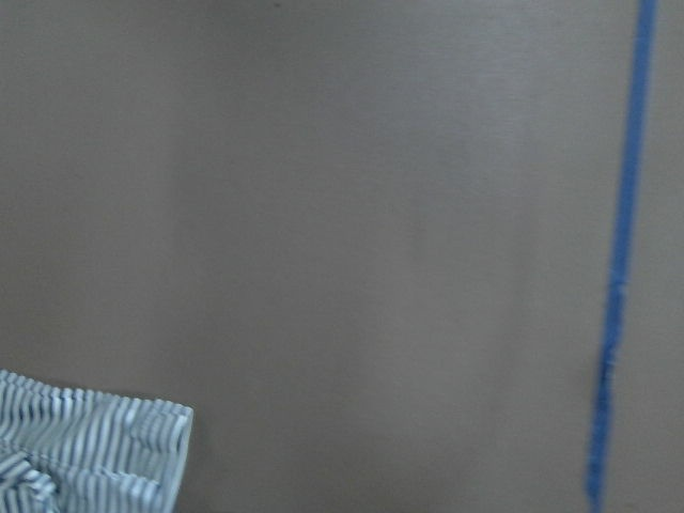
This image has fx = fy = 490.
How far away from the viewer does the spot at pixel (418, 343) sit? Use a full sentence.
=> Measured from the camera, the spot at pixel (418, 343) is 0.282 metres away.
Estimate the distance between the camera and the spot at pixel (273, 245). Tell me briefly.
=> The spot at pixel (273, 245) sits 0.293 metres from the camera.
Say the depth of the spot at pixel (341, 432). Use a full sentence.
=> The camera sees the spot at pixel (341, 432) at a depth of 0.282 metres.
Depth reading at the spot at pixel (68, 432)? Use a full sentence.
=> Measured from the camera, the spot at pixel (68, 432) is 0.285 metres away.
